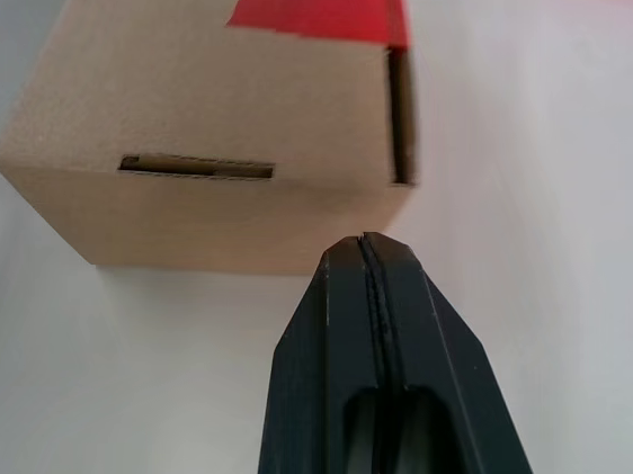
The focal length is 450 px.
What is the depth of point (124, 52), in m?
0.110
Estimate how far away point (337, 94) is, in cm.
11.3
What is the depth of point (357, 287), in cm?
6.9
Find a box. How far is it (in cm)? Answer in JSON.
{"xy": [174, 137], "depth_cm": 10.0}
